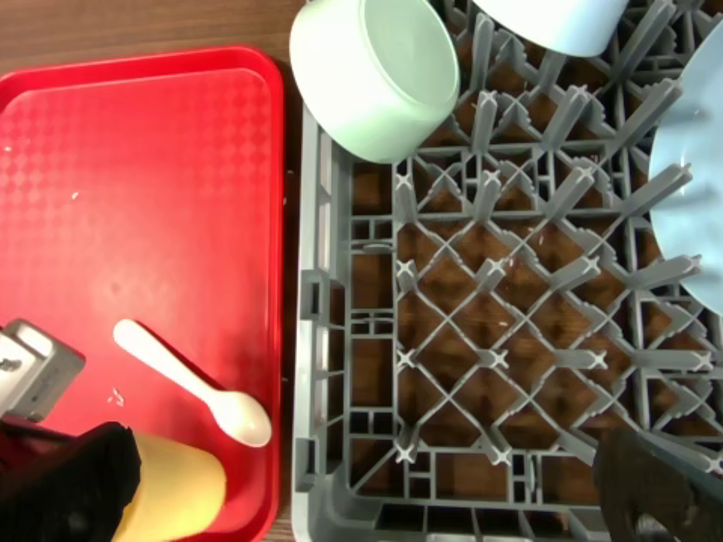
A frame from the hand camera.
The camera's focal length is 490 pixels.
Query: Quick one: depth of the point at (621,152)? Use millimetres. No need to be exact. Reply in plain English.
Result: Close to 354 millimetres.
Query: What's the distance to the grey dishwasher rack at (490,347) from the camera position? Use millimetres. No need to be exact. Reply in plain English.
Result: The depth is 357 millimetres.
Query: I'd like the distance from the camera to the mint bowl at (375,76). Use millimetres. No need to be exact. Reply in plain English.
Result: Estimated at 276 millimetres.
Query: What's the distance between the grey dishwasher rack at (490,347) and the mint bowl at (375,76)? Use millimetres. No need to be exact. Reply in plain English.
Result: Approximately 204 millimetres.
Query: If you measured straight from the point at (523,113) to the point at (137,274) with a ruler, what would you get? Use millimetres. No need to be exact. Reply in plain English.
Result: It's about 333 millimetres.
